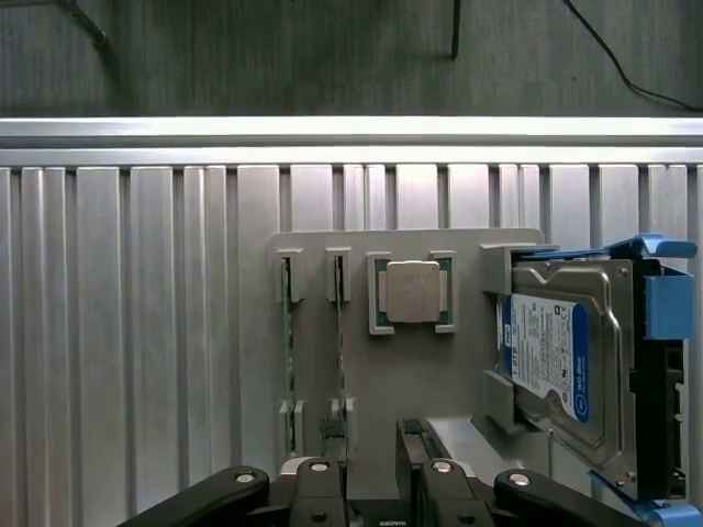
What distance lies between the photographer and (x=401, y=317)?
30.7 centimetres

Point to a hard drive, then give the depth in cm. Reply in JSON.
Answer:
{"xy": [548, 363], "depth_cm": 24.2}

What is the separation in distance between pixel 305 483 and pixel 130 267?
27.8cm

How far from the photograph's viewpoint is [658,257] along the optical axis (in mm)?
173

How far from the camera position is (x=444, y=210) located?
1.096 feet

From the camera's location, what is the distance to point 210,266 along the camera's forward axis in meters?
0.323

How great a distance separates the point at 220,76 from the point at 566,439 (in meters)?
1.200

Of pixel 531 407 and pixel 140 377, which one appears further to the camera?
pixel 140 377

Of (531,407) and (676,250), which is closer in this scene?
(676,250)

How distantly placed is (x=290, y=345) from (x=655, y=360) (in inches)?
8.30

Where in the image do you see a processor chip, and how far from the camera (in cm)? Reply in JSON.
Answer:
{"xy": [412, 290], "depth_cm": 30.7}

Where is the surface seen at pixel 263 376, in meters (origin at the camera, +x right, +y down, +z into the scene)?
(-0.065, 0.080, 0.321)

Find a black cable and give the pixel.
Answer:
(613, 57)

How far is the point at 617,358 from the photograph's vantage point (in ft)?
0.605

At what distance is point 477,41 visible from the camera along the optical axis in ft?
3.930

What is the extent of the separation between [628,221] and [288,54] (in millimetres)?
1063

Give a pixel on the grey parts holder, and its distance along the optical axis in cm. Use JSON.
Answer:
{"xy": [473, 243], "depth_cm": 32.4}

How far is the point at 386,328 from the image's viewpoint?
30.9cm

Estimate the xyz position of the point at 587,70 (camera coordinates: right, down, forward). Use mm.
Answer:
(672, -563, 1215)

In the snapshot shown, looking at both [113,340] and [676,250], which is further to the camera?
[113,340]

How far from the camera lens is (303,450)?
1.009ft
